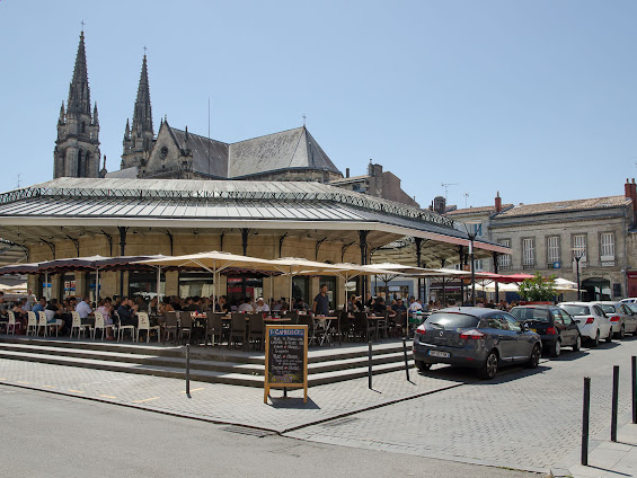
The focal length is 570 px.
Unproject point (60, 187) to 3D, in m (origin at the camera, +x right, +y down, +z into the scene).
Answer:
(-11.10, -2.21, 24.39)

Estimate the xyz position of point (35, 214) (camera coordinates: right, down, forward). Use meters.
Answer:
(-9.90, -0.85, 19.85)

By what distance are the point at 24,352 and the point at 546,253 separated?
145 ft

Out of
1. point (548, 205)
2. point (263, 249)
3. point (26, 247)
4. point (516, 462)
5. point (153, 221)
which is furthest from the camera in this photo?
point (548, 205)

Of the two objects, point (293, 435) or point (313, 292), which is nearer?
point (293, 435)

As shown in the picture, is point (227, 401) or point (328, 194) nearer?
point (227, 401)

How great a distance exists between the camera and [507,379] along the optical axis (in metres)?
11.9

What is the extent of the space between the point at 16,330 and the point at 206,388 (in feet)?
34.7

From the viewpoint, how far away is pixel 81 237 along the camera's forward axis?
23.8 meters

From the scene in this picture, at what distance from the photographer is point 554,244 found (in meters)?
49.2

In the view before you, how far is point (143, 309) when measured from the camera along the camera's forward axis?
17.8 m

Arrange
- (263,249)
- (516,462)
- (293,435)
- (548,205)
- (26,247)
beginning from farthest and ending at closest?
(548,205) > (26,247) > (263,249) > (293,435) > (516,462)

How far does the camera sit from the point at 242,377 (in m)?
10.7

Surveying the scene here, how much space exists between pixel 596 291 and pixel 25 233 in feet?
141

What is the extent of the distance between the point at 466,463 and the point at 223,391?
5.19 metres

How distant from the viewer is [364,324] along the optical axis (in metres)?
15.4

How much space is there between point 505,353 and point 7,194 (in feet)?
66.7

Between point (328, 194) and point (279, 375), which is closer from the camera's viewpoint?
point (279, 375)

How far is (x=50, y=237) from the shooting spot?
24.6 m

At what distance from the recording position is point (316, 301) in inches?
635

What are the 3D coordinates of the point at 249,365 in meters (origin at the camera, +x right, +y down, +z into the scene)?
(-1.38, 2.54, 11.37)

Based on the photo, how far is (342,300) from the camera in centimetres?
2546

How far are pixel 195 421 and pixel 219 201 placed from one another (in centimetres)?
1662
